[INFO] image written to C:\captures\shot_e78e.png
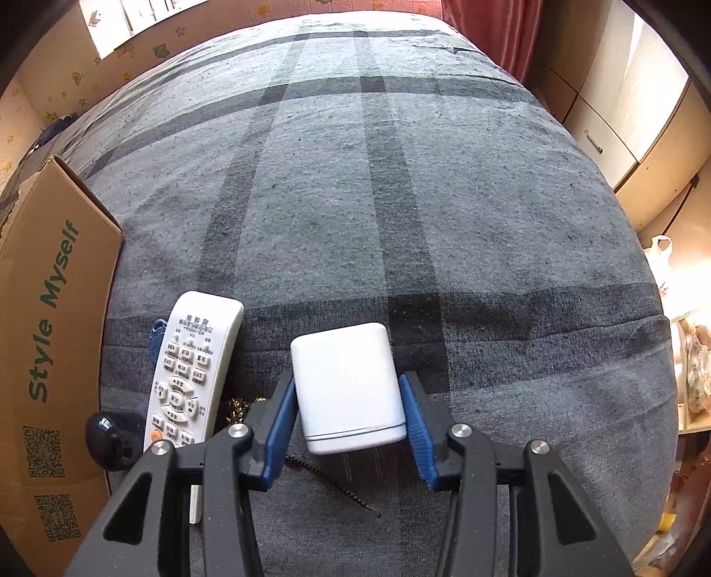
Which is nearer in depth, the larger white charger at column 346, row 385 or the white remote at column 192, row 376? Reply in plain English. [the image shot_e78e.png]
That would be the larger white charger.
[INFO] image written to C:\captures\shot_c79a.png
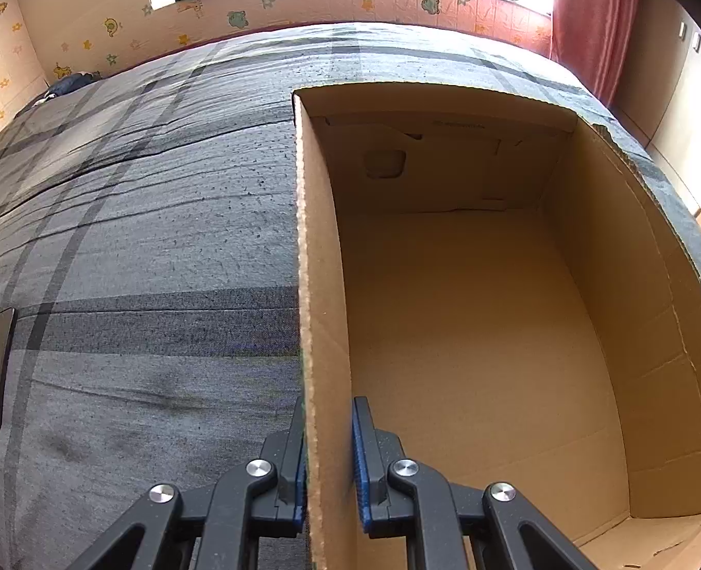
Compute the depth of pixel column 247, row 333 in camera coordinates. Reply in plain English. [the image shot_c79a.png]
I'd estimate 20.2 cm.
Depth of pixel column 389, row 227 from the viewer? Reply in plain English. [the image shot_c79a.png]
24.9 cm from the camera.
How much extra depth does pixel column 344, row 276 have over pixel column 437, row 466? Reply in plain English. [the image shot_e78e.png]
8.7 cm.
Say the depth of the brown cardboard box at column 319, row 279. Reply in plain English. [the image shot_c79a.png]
About 10.4 cm from the camera.
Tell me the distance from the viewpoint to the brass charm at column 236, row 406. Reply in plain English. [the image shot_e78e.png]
Maybe 13.2 cm.
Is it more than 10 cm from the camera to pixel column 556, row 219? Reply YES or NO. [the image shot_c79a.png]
YES.
